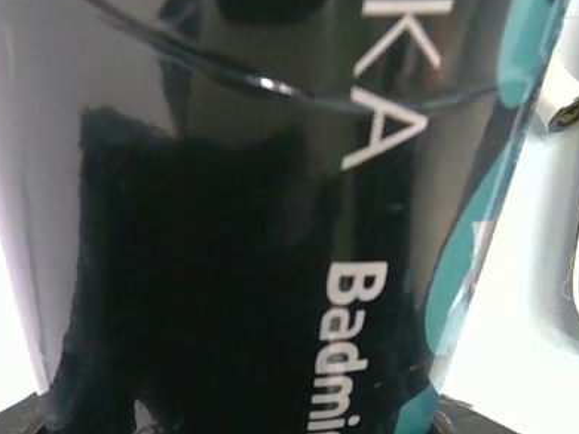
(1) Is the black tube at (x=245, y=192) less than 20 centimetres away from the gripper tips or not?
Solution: Yes.
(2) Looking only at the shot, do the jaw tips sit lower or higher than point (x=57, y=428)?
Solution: Higher.
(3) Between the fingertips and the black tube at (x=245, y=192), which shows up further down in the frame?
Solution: The fingertips.
